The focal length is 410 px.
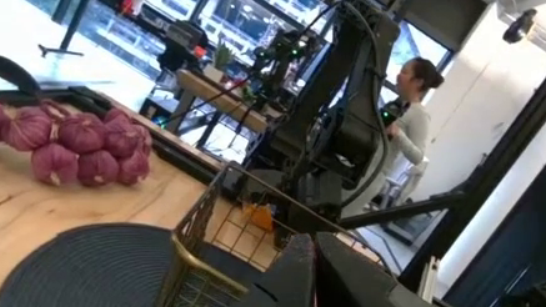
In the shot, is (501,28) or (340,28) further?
(501,28)

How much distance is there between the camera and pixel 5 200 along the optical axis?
398mm

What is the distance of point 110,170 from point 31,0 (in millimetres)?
4640

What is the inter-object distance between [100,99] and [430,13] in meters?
4.458

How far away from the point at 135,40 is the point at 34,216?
13.245ft

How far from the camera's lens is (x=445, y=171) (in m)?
4.429

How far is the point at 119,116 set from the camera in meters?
0.612

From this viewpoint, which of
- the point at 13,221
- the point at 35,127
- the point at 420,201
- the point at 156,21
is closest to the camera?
the point at 13,221

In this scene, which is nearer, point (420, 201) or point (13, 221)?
point (13, 221)

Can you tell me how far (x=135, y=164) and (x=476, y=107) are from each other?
453.2cm

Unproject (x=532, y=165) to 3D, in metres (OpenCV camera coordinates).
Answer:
(2.338, 0.109, 3.600)

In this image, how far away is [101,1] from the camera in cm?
400.6

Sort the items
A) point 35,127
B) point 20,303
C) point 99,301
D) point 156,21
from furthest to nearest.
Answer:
1. point 156,21
2. point 35,127
3. point 99,301
4. point 20,303

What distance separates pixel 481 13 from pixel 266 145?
4.619 meters

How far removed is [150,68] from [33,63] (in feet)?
3.369

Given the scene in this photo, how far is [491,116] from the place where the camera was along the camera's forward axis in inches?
171.46

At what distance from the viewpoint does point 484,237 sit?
3.574m

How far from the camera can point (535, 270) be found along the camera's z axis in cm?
285.7

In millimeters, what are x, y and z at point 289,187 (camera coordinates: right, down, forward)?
(24, 51, 597)

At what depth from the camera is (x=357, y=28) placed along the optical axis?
65.9cm

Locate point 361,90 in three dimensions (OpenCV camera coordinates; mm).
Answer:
(120, -84, 554)

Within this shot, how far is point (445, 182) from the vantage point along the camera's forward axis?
442.9 centimetres

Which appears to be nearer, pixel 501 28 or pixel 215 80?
pixel 215 80
